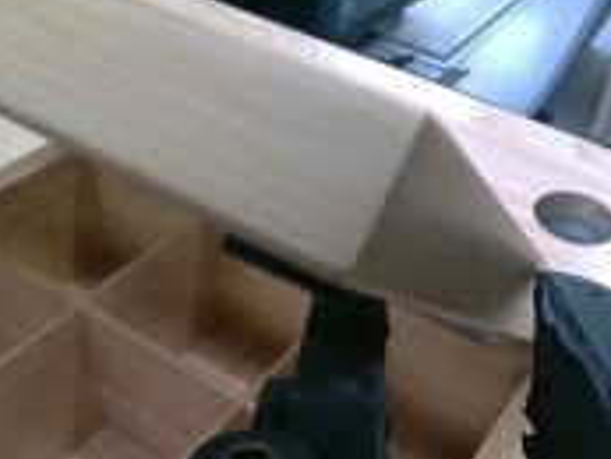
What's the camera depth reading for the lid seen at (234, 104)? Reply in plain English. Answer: 70 millimetres or so.
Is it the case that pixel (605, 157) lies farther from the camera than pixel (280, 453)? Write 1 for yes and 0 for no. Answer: 1
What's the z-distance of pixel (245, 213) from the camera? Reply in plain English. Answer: I'd estimate 69 millimetres.
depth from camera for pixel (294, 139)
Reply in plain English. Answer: It's roughly 68 millimetres from the lens.
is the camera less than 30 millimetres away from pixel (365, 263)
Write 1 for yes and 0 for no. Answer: 0
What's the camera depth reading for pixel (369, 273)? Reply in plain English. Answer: Roughly 69 millimetres.
